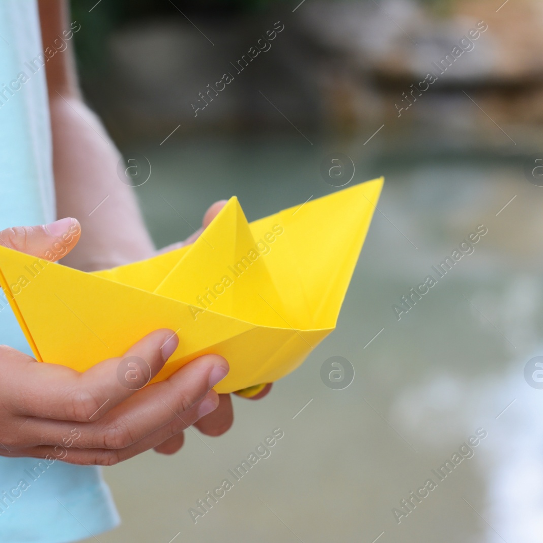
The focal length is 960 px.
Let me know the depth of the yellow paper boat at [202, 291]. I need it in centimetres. 35.7 cm
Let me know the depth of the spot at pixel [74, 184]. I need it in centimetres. 47.5 cm
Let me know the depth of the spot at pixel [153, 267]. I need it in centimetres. 39.3 cm
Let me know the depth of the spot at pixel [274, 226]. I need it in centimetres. 41.1 cm
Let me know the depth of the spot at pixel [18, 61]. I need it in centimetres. 38.8 cm
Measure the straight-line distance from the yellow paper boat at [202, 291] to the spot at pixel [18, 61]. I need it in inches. 4.9 in
